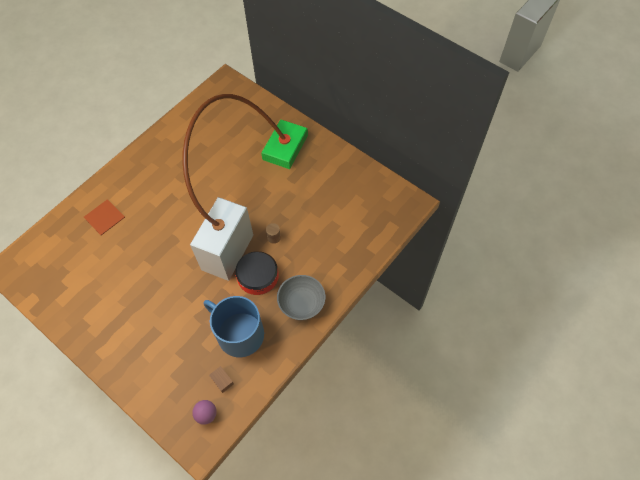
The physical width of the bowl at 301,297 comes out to 0.1 meters.
